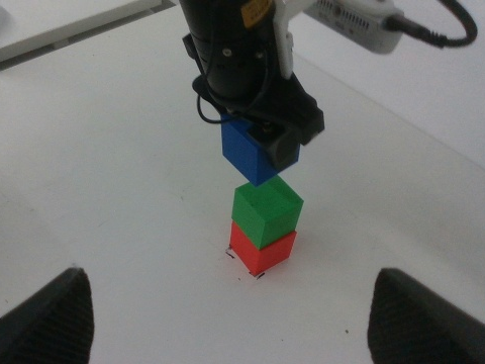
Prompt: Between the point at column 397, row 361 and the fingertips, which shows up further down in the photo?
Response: the point at column 397, row 361

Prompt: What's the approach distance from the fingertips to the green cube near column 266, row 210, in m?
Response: 0.304 metres

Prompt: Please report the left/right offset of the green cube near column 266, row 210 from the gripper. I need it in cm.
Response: 5.1 centimetres right

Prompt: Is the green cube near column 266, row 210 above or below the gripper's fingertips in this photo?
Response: above

